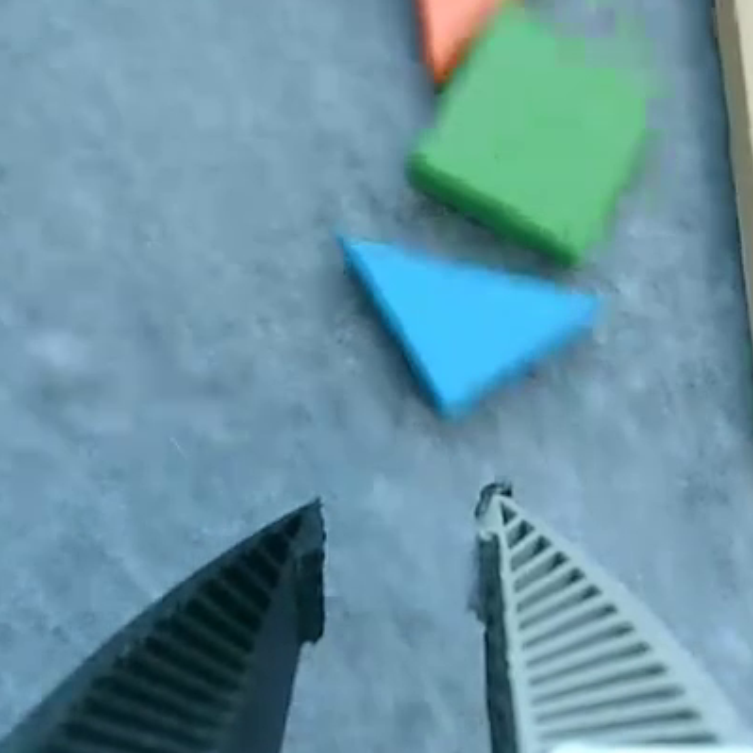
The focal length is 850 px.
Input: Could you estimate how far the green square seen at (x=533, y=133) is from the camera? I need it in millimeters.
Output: About 146 mm.
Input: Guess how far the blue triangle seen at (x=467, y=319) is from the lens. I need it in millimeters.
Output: About 144 mm.
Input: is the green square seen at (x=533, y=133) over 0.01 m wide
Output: Yep.
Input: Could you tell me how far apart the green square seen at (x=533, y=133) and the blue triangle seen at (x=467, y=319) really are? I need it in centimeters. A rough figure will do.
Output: About 3 cm.
